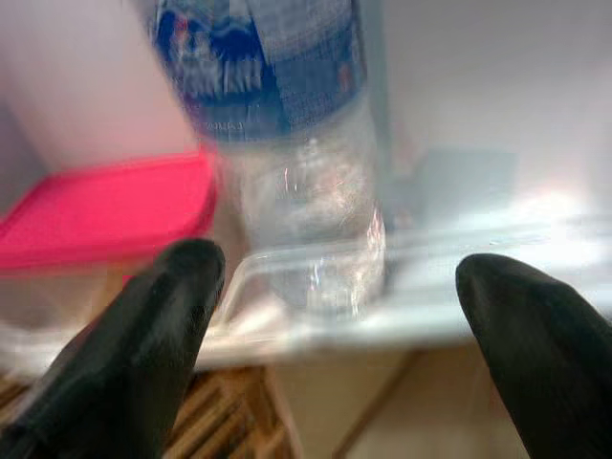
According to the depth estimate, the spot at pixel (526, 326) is 72 mm from the camera.
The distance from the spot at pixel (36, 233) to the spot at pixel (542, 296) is 188 mm.
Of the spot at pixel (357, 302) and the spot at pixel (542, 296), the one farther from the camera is the spot at pixel (357, 302).
